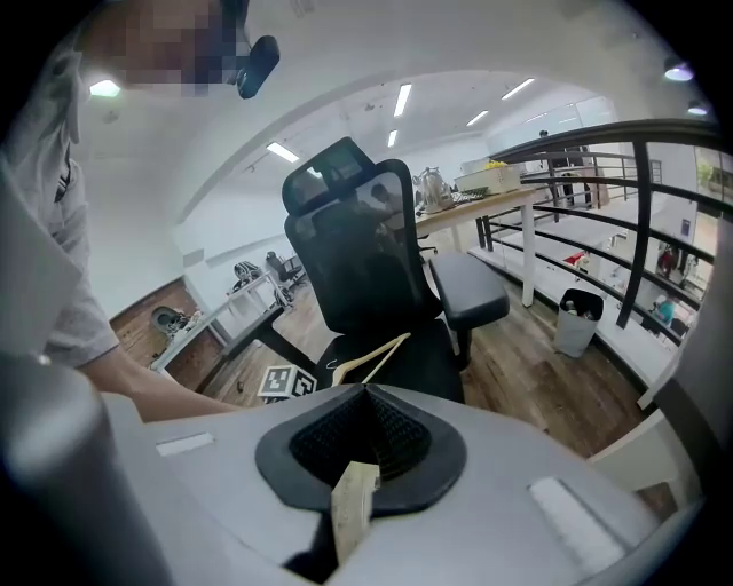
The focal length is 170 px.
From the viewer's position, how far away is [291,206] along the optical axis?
576mm

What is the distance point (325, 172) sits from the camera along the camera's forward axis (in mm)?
506

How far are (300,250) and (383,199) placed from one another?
0.36m

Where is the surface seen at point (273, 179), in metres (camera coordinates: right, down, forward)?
(-2.773, -3.491, 4.188)

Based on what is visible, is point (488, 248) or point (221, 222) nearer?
point (488, 248)

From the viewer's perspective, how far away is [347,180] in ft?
1.66

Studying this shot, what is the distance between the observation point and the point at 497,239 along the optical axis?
1383 millimetres

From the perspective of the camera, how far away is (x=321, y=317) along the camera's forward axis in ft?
7.09

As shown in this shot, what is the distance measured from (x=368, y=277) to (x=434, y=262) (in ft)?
1.04

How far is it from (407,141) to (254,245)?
5158mm

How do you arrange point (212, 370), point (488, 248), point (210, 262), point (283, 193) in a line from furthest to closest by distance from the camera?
point (210, 262) > point (212, 370) > point (488, 248) > point (283, 193)

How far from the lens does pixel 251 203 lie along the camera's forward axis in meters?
3.46

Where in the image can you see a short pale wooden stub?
(352, 503)

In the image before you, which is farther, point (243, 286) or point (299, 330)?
point (243, 286)

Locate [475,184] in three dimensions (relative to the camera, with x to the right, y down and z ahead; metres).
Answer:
(0.611, -0.628, 0.776)

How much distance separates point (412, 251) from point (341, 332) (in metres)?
0.46

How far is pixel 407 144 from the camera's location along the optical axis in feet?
13.65

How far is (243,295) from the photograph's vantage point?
9.114 feet
